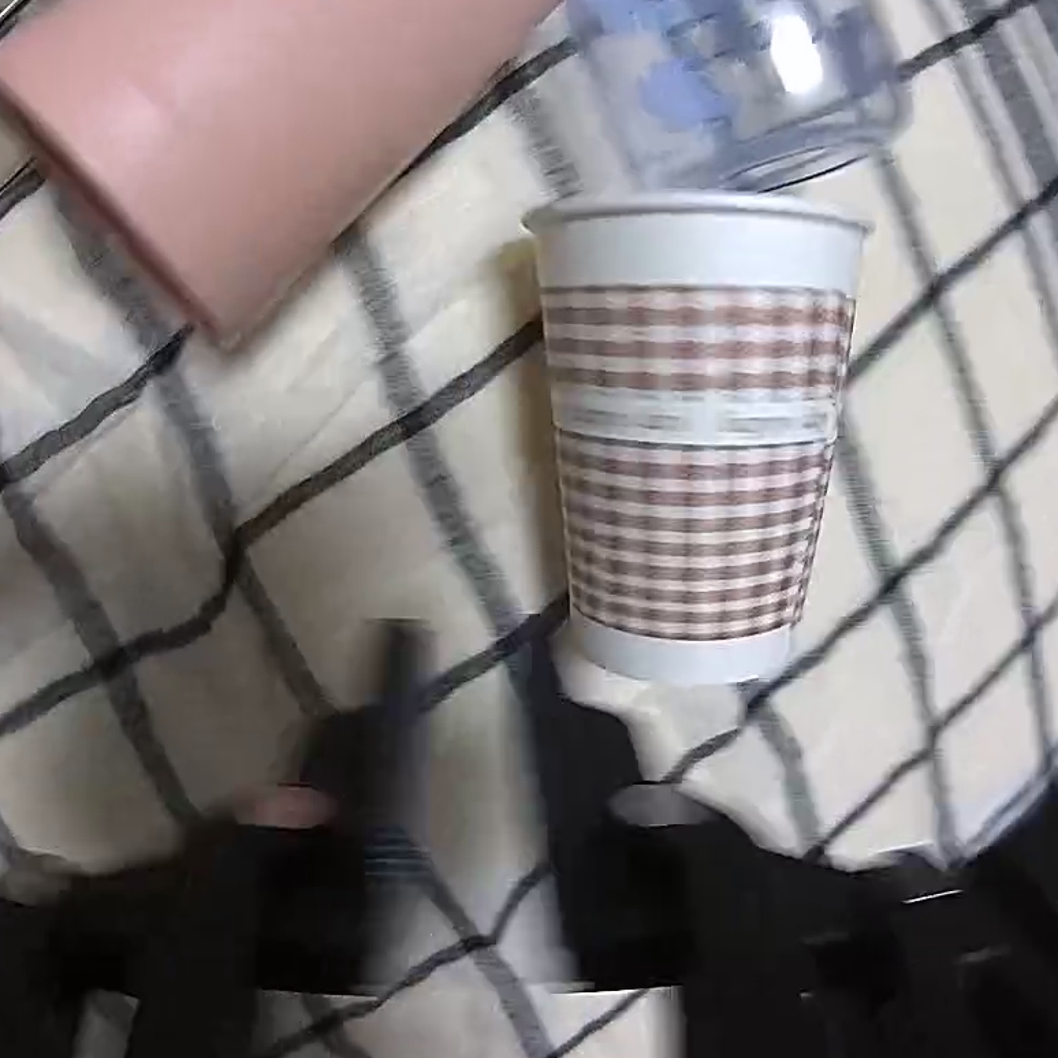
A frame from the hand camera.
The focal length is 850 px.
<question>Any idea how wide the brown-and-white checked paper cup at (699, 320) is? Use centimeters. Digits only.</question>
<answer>5.6</answer>
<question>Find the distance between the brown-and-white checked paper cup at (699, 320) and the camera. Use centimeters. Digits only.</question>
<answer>14.3</answer>
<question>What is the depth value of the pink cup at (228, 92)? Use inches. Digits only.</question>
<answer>4.7</answer>
